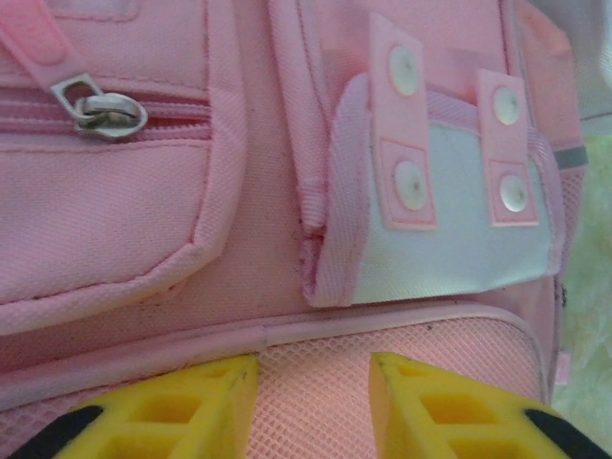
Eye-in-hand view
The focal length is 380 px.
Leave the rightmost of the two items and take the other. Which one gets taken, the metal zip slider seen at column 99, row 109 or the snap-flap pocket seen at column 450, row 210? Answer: the metal zip slider
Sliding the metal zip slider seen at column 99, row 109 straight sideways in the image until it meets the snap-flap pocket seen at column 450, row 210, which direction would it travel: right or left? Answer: right
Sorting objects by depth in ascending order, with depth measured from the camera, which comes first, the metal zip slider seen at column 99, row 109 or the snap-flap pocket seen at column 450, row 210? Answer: the metal zip slider
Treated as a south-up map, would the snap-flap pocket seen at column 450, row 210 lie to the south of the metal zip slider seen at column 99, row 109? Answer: no
